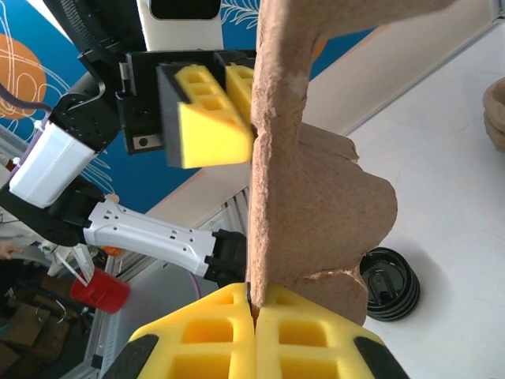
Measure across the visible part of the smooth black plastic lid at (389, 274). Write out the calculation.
Physical size ≈ 9.2 cm
Opposite edges: (385, 247), (397, 320)
Size in the image = √((397 − 385)² + (320 − 247)²) = 74 px
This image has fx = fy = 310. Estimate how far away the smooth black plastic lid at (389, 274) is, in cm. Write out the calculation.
Depth = focal length × physical size / size in the image = 310 × 9.2 / 74 = 38.5 cm
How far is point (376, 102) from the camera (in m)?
0.78
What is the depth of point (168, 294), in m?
0.75
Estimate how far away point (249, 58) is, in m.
0.20
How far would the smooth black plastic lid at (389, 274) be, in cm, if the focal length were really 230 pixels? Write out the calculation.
Depth = focal length × physical size / size in the image = 230 × 9.2 / 74 = 28.6 cm
